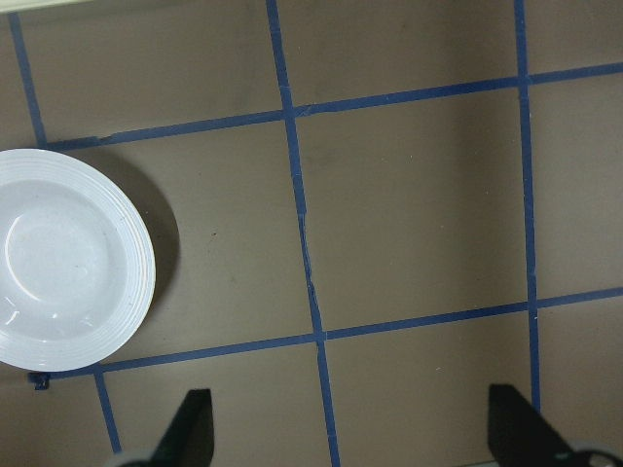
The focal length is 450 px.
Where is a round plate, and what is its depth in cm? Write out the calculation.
Position in the image: (126, 263)
Edge pixels: (77, 160), (77, 368)
Apparent size = 368 − 160 = 208 px
Physical size ≈ 21.1 cm
Distance from the camera = focal length × physical size ÷ apparent size = 450 × 21.1 ÷ 208 = 45.6 cm
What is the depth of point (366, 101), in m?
0.45
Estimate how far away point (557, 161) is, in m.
0.47
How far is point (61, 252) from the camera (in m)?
0.46
